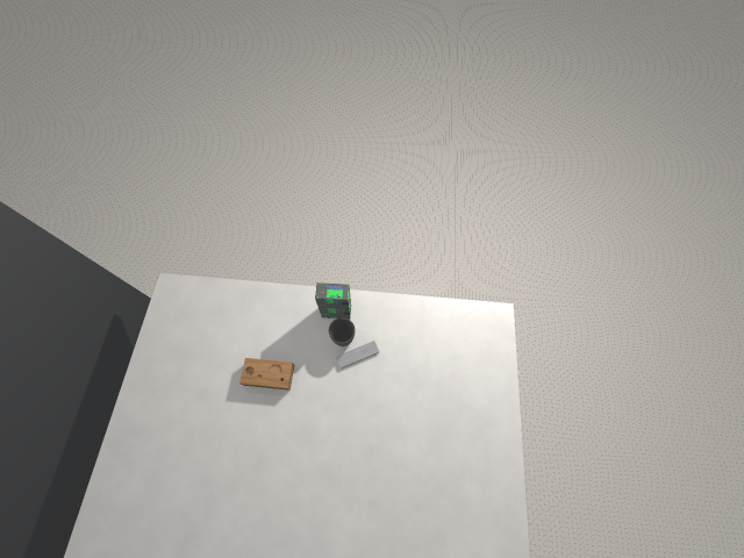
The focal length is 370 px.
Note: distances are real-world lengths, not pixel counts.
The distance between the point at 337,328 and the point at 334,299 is 5.1 in.
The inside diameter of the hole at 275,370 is 1.2 in.
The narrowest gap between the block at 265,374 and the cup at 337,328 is 4.1 in.
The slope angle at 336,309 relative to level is 90 degrees.
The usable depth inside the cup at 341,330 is 2.6 in.
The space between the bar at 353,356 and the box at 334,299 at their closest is 3.0 in.
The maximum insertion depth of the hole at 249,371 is 0.4 in.
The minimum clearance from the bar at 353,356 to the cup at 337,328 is 0.5 in.
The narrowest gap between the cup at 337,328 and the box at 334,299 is 0.7 in.
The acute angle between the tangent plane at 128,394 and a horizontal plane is 0 degrees.
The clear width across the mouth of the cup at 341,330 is 2.2 in.
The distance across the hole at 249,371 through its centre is 0.8 in.
